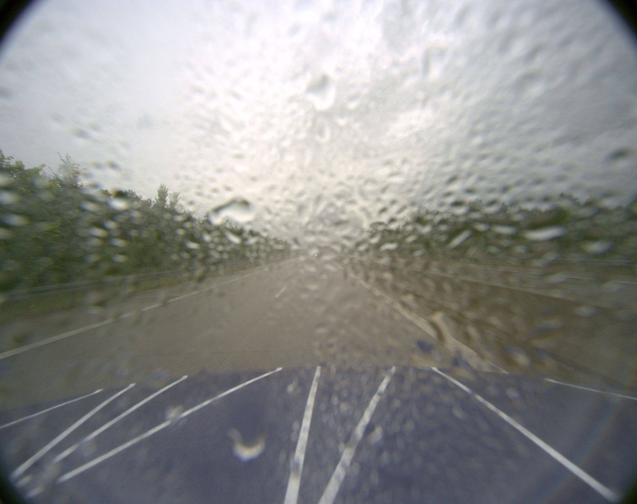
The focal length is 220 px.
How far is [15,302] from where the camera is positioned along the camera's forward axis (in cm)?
609

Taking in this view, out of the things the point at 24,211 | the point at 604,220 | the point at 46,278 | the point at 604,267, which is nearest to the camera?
the point at 24,211

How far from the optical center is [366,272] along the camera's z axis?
15151 mm

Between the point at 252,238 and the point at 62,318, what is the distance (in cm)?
3404

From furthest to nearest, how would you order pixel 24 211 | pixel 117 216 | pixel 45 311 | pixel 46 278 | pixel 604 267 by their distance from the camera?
pixel 117 216
pixel 604 267
pixel 46 278
pixel 24 211
pixel 45 311

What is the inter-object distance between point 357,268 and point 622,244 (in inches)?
659

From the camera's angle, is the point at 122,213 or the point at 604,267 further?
the point at 122,213

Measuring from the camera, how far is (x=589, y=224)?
640 inches

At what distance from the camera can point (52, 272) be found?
9.62 m

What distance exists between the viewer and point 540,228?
64.8 feet

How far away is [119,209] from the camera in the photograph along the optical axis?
2537 inches

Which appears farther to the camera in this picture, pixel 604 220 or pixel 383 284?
pixel 604 220

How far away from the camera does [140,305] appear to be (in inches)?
313

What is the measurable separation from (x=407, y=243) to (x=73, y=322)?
5022 centimetres

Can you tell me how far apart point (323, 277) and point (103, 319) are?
10257 millimetres

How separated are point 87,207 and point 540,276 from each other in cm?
2428

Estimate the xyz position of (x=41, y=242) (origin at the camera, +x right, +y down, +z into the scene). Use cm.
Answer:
(-999, -42, 802)

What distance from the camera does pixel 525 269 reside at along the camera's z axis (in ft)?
55.3

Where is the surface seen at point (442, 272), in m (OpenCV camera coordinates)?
(8.97, 1.33, 16.30)

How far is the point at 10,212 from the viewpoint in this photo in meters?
8.63

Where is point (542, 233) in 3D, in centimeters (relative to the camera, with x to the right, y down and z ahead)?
(1965, -184, 1968)

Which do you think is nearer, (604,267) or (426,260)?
(604,267)

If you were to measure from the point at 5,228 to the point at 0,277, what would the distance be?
235 centimetres
